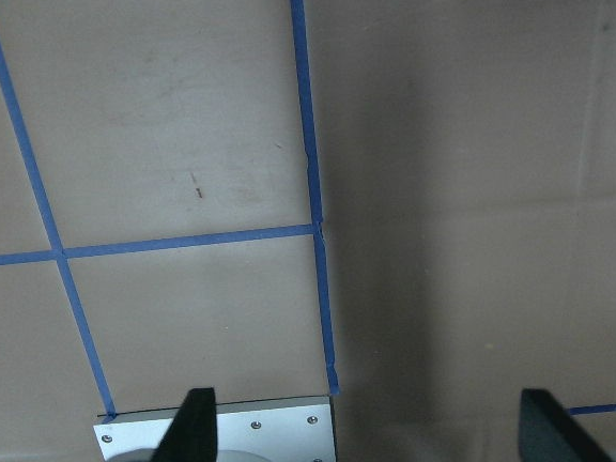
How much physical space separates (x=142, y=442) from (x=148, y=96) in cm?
36.0

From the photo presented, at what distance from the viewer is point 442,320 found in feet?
1.610

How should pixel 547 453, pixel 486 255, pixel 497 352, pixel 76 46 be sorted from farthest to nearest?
pixel 497 352, pixel 486 255, pixel 76 46, pixel 547 453

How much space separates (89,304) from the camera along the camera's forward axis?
0.478 metres

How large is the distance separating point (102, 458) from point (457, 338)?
409mm

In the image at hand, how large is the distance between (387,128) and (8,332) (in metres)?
0.413

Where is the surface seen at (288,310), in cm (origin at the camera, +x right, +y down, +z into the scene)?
(-1.9, 7.8, 48.4)

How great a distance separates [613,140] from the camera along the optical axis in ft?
1.407

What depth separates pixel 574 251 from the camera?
466 mm

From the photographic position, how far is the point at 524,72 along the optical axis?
1.336 ft

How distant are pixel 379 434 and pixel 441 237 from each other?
238 mm

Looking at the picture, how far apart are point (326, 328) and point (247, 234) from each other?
4.94 inches

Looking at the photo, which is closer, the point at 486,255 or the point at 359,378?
the point at 486,255

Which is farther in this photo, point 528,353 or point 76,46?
point 528,353

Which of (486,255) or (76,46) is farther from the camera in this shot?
(486,255)

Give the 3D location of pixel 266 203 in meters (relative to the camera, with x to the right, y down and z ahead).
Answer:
(-0.037, -0.024, 0.445)

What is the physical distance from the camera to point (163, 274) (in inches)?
18.42

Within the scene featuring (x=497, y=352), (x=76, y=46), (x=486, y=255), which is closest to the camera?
(x=76, y=46)

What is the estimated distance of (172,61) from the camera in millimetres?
401

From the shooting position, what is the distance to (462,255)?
0.466 metres

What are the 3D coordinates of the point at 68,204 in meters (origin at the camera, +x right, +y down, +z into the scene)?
(-0.212, -0.023, 0.443)

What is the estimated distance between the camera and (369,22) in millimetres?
393

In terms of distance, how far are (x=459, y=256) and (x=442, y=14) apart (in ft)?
0.697
